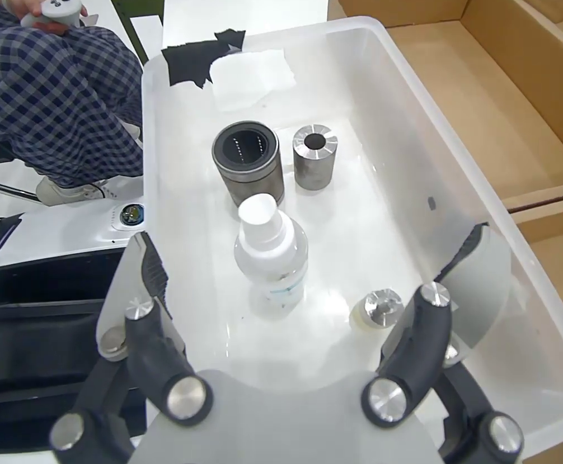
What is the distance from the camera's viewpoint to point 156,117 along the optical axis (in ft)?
0.61

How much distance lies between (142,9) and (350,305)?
0.95 m

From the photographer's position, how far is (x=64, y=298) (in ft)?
1.99

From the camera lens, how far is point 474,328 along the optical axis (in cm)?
7.9

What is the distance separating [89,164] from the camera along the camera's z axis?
569 mm

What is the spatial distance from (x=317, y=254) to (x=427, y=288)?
0.506 ft

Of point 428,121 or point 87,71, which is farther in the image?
point 87,71

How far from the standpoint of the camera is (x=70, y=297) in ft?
1.99

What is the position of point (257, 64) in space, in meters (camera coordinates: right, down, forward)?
(-0.022, -0.144, 0.219)

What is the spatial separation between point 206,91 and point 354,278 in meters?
0.21

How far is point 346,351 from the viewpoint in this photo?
0.20 m

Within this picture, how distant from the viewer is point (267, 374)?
0.672 feet

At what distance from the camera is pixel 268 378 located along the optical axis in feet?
0.67

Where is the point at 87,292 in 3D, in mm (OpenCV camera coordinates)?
(-422, 130, 598)

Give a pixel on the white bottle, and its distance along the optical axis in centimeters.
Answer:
(271, 251), 12.8 centimeters

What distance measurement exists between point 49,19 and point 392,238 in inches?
26.99

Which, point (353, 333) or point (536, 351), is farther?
point (353, 333)

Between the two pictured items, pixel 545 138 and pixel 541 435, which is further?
pixel 545 138
